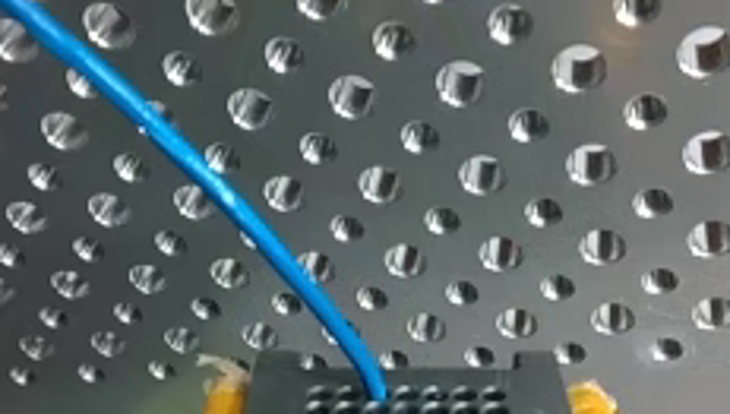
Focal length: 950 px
[INFO] the spot at pixel (355, 4) depth (from camera): 0.161 meters
[INFO] the spot at pixel (475, 399) depth (from camera): 0.119 meters
[INFO] the spot at pixel (548, 112) depth (from camera): 0.167 meters
[INFO] the spot at pixel (418, 282) depth (from camera): 0.199 meters
[INFO] the spot at pixel (251, 23) depth (from camera): 0.167 meters
